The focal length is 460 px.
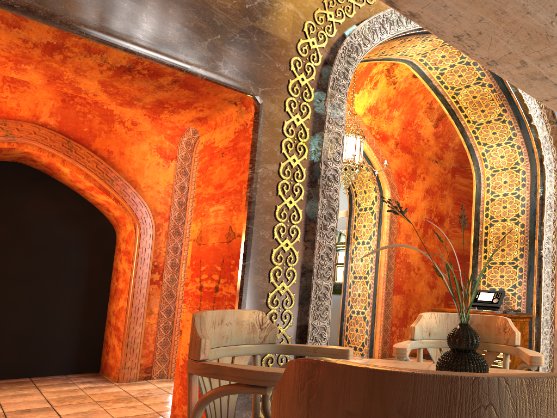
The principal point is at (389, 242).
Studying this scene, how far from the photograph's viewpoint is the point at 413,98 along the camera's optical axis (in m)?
8.94

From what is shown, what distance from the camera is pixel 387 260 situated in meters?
8.78

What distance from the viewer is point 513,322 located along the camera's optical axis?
6182mm

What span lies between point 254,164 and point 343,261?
7.01m

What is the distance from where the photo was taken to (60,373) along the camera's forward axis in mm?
5937

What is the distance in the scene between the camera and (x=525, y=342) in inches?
251

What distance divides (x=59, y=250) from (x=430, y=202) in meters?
6.46

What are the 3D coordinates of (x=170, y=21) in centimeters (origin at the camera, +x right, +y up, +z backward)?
(-151, 149, -314)

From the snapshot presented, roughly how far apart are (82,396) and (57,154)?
2.73 metres

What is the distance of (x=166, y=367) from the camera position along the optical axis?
6.05m

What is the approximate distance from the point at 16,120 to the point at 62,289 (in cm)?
215

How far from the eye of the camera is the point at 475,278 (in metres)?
7.20

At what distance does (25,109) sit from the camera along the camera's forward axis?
16.8ft

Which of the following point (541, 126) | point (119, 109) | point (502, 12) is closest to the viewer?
point (502, 12)

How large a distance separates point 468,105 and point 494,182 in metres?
1.25

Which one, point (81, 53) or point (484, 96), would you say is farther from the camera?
point (484, 96)

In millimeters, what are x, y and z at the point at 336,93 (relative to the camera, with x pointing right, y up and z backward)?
(-477, 1268, -3963)

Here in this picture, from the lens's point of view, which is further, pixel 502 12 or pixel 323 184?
pixel 323 184

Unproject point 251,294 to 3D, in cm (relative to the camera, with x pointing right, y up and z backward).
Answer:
(-104, -40, -349)

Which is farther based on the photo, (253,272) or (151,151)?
(151,151)

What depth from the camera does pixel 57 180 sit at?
597cm

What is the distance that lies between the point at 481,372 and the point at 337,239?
30.2ft

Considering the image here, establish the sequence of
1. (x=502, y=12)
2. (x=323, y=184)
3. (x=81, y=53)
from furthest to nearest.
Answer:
(x=323, y=184)
(x=81, y=53)
(x=502, y=12)
